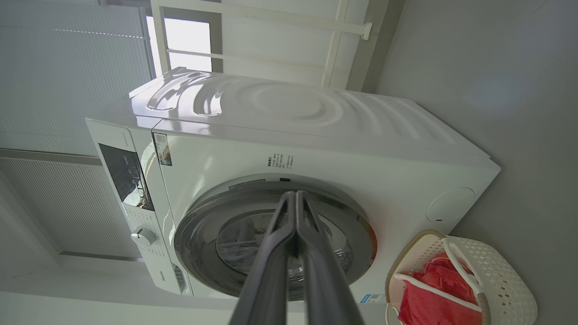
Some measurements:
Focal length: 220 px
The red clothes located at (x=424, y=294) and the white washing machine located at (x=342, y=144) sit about 15.1 inches from each other.
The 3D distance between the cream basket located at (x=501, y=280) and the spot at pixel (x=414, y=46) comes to 31.0 inches.
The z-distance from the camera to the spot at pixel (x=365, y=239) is 18.9 inches.
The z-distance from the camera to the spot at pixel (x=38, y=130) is 58.0 inches.
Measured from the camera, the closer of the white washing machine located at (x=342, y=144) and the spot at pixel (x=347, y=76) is the white washing machine located at (x=342, y=144).
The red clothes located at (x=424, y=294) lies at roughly 18.7 inches from the camera.
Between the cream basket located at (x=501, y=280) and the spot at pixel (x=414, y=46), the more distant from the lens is the spot at pixel (x=414, y=46).
